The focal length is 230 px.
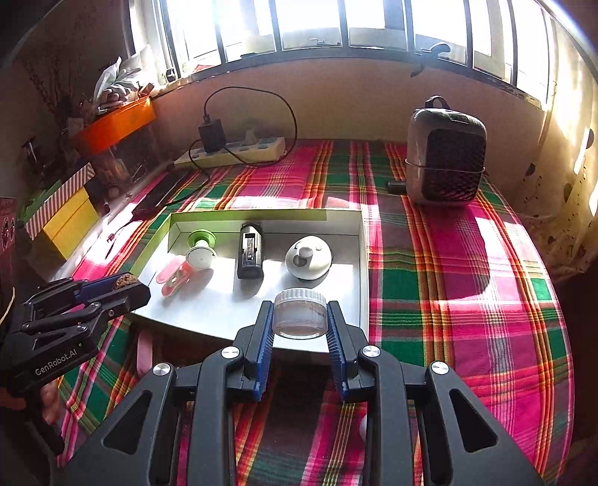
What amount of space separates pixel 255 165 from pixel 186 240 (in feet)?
0.684

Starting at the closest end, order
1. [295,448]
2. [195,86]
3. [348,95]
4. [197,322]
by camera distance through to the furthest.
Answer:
[295,448] < [197,322] < [348,95] < [195,86]

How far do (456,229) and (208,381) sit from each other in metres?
0.306

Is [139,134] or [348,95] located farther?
[139,134]

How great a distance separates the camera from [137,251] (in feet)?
0.941

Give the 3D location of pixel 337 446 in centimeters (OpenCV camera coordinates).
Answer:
(2.8, 13.6, 11.5)

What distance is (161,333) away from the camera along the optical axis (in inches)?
7.08

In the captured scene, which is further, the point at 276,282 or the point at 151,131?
the point at 151,131

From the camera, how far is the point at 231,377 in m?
0.069

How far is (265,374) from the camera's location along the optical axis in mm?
79

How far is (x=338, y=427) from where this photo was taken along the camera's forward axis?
126 mm

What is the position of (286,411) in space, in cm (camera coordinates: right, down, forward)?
(-0.8, 11.7, 13.9)

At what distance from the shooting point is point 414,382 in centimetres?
6.4

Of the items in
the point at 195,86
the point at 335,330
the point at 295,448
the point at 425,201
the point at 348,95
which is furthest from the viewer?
the point at 195,86

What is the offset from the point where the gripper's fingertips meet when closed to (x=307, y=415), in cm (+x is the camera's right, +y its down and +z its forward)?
(0.6, 8.2, 0.6)

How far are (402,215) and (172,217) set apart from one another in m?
0.302

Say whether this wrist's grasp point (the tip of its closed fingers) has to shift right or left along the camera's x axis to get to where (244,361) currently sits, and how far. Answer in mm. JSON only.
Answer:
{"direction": "left", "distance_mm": 20}

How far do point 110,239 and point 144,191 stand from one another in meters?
0.188

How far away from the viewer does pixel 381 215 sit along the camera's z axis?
276 mm

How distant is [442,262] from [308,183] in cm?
22.5

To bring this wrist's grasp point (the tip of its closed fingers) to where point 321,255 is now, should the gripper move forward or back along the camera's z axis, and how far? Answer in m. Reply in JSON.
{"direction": "forward", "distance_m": 0.086}

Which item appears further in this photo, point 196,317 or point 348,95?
point 348,95

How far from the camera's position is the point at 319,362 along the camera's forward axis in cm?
15.3

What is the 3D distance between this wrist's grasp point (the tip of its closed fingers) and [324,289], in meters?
0.082

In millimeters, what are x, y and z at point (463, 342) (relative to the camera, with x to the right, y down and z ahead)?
(144, 80, 150)

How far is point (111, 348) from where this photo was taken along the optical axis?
0.177 meters

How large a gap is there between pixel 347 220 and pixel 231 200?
0.185 m
